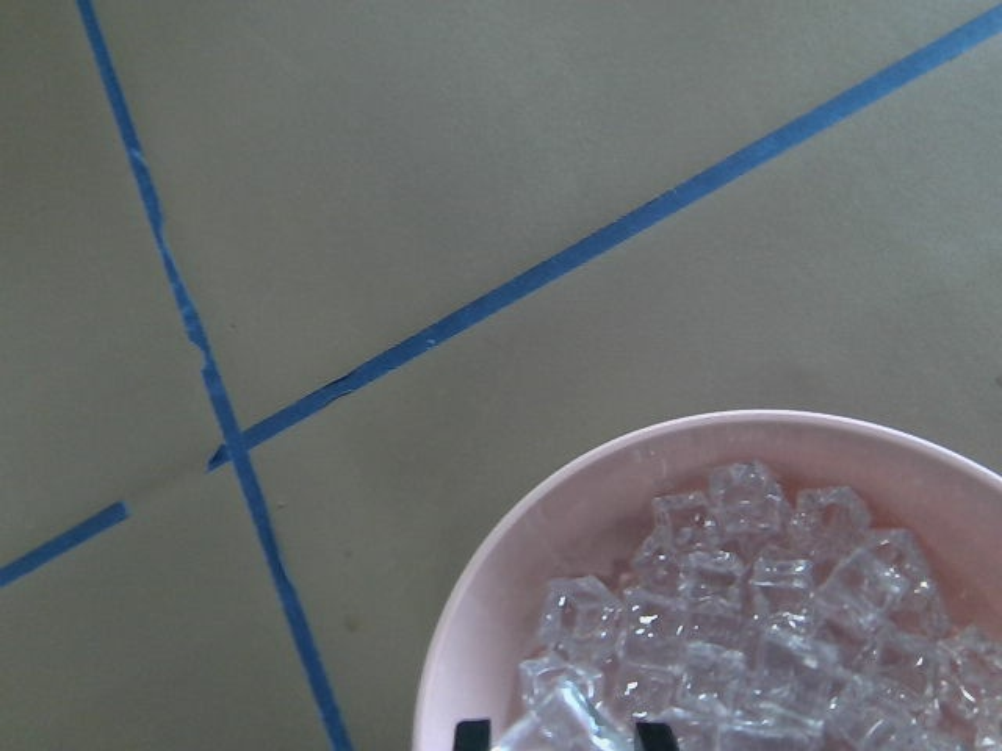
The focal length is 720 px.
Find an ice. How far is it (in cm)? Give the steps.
Pixel: (580, 626)
Endpoints: (572, 661), (589, 576)
Span in the image = sqrt((589 - 572)^2 + (661 - 576)^2) = 87 px
Real span: about 3.0 cm
Distance from the camera = focal length * real span / span in the image = 720 * 3.0 / 87 = 24.8 cm
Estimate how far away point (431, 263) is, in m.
0.344
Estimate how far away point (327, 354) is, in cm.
35.2
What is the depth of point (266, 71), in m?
0.388
